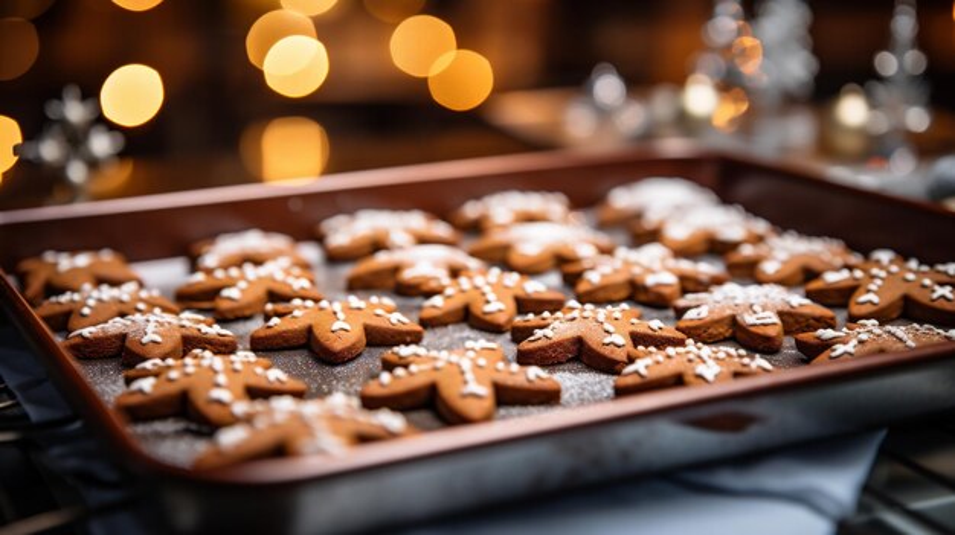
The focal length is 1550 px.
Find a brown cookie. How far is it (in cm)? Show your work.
Position in the image: (299, 429)
Edge pixels: (200, 453), (403, 416)
Apparent span = √((403 − 200)² + (453 − 416)²) = 206 px
Physical span ≈ 7.5 cm
Distance from the camera = focal length × physical span ÷ apparent span = 1550 × 7.5 ÷ 206 = 56.4 cm
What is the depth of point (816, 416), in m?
0.589
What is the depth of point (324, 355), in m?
0.653
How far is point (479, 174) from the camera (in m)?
0.819
